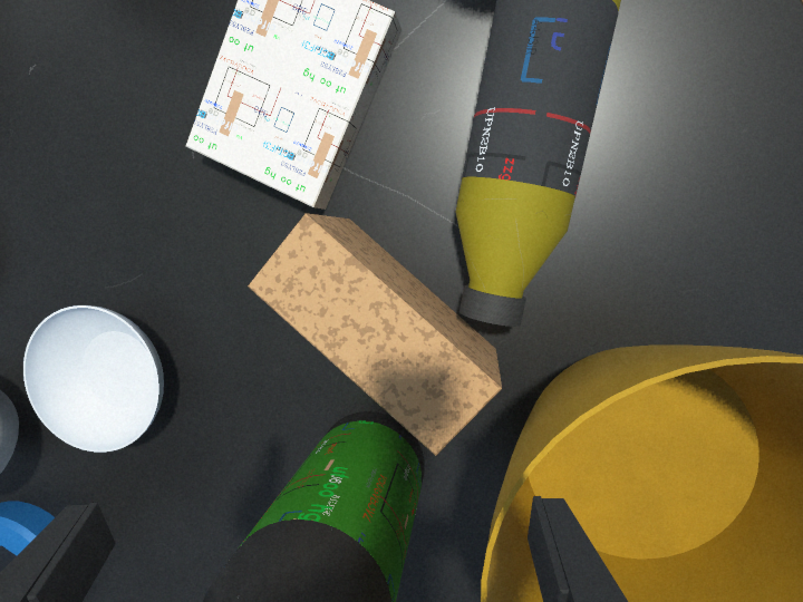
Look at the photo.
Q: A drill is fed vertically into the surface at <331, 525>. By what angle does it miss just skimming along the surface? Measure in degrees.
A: 1
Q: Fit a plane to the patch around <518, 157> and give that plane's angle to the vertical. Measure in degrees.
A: 82
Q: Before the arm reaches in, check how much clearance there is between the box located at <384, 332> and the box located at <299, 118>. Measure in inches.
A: 0.5
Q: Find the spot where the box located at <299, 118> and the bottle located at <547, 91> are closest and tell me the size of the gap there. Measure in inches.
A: 1.8
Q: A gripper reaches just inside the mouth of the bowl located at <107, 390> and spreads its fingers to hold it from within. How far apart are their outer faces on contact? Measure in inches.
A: 3.3
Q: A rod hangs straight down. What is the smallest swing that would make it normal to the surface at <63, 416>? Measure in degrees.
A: 57
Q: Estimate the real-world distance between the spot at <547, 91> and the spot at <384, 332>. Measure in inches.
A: 4.6
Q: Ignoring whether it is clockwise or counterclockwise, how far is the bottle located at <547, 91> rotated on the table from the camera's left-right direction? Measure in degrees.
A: 80
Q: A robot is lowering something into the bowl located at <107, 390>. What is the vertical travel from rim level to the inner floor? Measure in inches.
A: 0.9
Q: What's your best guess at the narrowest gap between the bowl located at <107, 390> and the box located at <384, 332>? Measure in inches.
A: 3.6
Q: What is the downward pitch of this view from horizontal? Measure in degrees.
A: 79
